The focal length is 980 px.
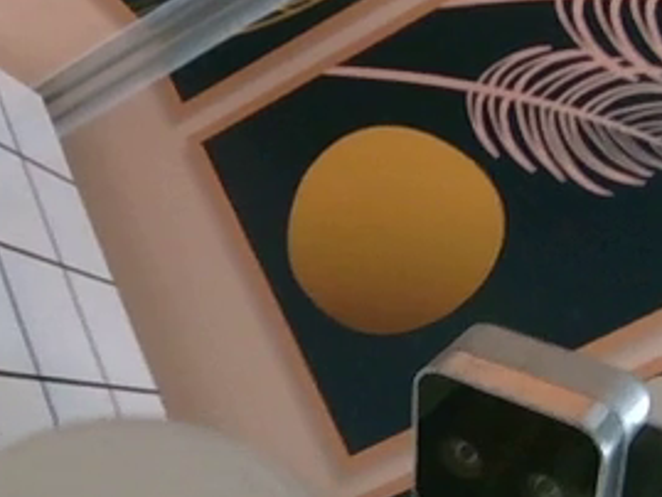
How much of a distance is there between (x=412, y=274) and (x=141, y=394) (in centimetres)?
24.5

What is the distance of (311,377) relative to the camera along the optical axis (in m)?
0.828

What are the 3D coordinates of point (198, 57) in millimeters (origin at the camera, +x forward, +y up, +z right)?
(898, 178, -125)

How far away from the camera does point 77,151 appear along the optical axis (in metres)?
0.906

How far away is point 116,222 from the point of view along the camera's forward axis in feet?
2.899

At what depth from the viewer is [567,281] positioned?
79.9 centimetres

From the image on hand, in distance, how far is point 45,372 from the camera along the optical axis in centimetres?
60.9

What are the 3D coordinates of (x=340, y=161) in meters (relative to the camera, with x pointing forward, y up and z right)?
(0.855, 0.076, 0.007)

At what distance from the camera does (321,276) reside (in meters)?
0.841

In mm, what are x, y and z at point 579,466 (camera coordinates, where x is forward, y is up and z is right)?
(197, -42, 47)

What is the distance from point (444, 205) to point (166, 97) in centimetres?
27.6

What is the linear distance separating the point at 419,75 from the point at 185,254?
10.14 inches

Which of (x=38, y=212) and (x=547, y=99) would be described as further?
(x=547, y=99)

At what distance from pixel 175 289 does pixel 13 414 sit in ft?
1.068

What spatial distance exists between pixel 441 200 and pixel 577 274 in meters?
0.122

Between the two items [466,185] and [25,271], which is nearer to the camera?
[25,271]

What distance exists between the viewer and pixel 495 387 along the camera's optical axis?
0.202 meters

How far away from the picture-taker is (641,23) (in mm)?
816

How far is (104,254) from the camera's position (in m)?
0.879

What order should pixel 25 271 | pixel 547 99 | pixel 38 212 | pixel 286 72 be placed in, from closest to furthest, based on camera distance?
pixel 25 271
pixel 38 212
pixel 547 99
pixel 286 72

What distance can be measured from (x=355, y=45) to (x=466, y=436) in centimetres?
69.5

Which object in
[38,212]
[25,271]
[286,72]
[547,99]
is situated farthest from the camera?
[286,72]
